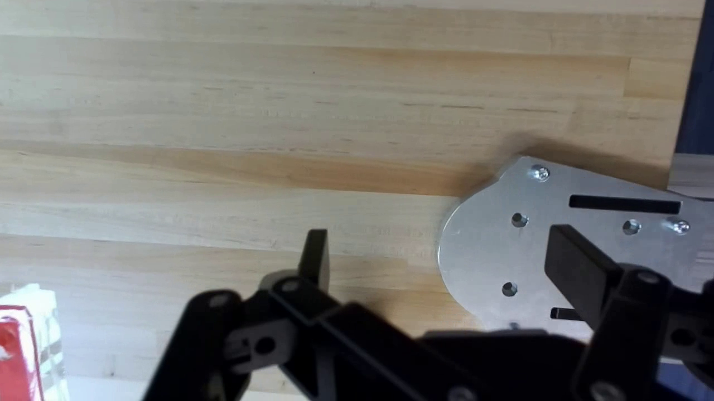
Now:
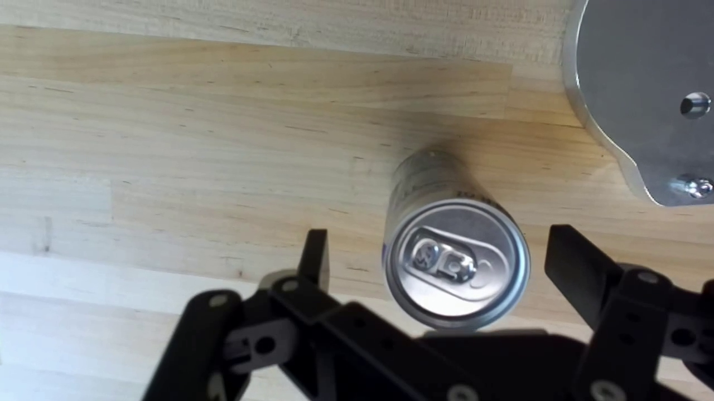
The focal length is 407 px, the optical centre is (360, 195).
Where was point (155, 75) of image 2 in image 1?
[185, 267]
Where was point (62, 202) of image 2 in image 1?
[123, 344]
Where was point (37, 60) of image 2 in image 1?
[107, 259]
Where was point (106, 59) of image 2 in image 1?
[153, 258]
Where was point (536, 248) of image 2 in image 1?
hidden
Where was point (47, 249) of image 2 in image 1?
[112, 374]
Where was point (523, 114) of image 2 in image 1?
[417, 286]
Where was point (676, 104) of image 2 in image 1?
[499, 287]
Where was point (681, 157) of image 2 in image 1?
[506, 316]
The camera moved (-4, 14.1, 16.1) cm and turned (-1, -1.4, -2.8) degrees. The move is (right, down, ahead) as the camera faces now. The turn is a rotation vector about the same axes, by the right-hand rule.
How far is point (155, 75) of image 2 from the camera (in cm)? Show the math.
In image 1: (185, 267)
Lens distortion: small
With the camera's turn undone = (185, 267) rotated by (1, 1.4, 2.8) degrees = (194, 251)
Shift in y = 251 - 75 = 176 px
Pixels from centre = 251 - 195 = 56 px
Depth = (focal length * move down - pixels from centre * move ahead) / shift = (407 * 14.1 - 56 * 16.1) / 176 = (5738.7 - 901.6) / 176 = 4837.1 / 176 = 27.5 cm
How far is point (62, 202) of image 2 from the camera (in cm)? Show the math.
In image 1: (123, 344)
Lens distortion: small
With the camera's turn undone = (123, 344) rotated by (1, 1.4, 2.8) degrees = (131, 323)
Shift in y = 323 - 202 = 121 px
Pixels from centre = 323 - 195 = 128 px
Depth = (focal length * move down - pixels from centre * move ahead) / shift = (407 * 14.1 - 128 * 16.1) / 121 = (5738.7 - 2060.8) / 121 = 3677.9 / 121 = 30.4 cm
